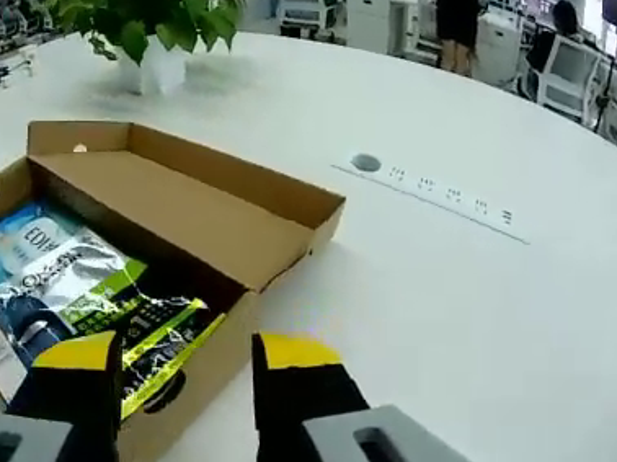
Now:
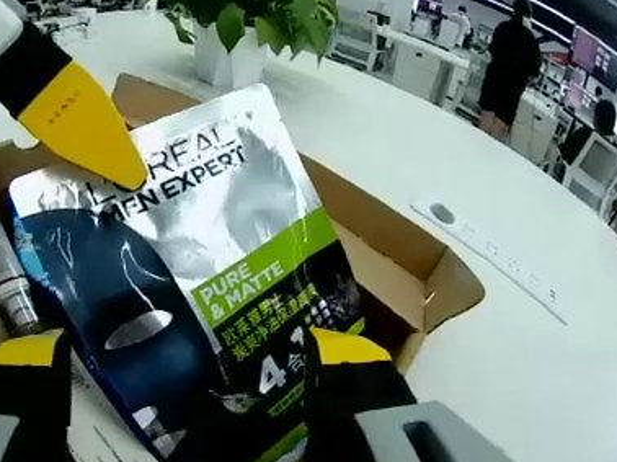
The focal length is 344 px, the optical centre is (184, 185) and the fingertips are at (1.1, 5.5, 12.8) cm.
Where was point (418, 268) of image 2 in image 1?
[311, 220]
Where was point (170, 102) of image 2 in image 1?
[86, 132]
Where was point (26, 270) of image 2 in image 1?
out of view
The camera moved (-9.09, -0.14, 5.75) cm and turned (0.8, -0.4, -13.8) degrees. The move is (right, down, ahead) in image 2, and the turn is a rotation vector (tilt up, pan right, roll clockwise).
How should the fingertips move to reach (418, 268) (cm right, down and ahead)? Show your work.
Match in image 1: (311, 220)
Lens distortion: too large to triangulate
Depth ≈ 24.7 cm
Right of the camera ≈ 20.8 cm
Down from the camera ≈ 7.4 cm
Offset = (right, down, depth) − fingertips = (20.8, 7.4, 24.7) − (1.1, 5.5, 12.8) = (19.7, 1.9, 11.9) cm
Between the fingers? no
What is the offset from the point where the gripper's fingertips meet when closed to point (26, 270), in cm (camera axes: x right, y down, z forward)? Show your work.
Match in image 1: out of view, so can't triangulate
Depth ≈ 21.9 cm
Right of the camera ≈ -11.1 cm
Down from the camera ≈ 6.0 cm
Offset = (right, down, depth) − fingertips = (-11.1, 6.0, 21.9) − (1.1, 5.5, 12.8) = (-12.2, 0.5, 9.1) cm
Between the fingers? no
